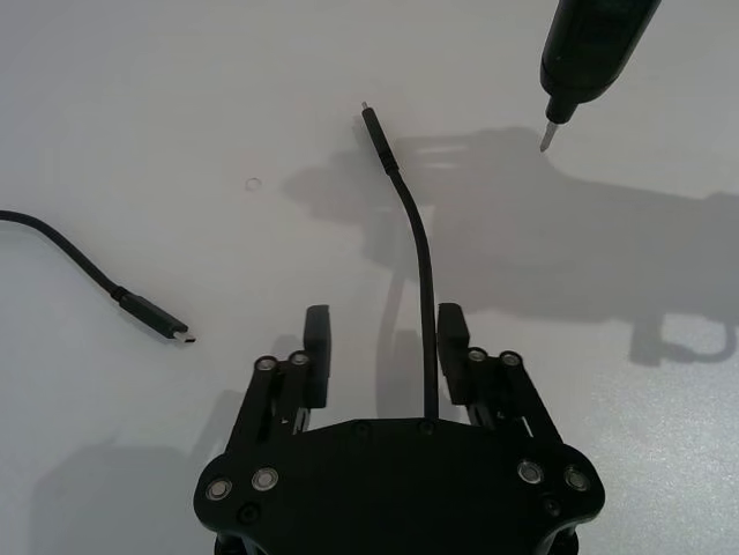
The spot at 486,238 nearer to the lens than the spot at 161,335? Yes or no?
No
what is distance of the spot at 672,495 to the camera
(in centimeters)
It's 16.5 cm away.
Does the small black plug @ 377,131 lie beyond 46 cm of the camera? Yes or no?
No
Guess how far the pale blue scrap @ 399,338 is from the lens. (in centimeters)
I don't see any pale blue scrap in this image.
